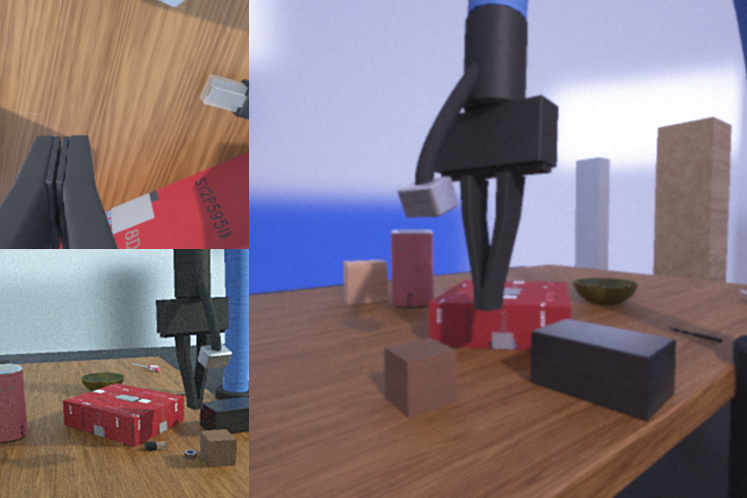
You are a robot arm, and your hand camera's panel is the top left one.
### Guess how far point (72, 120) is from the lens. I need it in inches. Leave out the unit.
6.0

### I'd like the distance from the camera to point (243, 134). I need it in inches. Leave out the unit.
6.4

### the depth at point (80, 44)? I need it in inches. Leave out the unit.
5.4

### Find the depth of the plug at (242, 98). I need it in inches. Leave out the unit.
5.6

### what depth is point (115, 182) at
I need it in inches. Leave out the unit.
6.7

